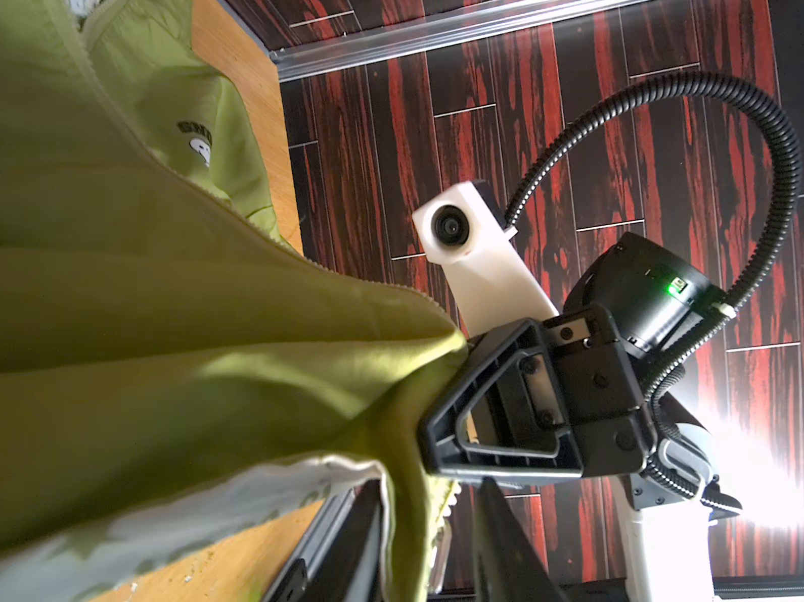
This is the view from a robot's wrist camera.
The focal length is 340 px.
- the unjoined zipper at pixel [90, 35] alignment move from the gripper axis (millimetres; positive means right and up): -235, 140
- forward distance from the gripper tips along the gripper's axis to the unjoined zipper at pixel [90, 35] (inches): 9
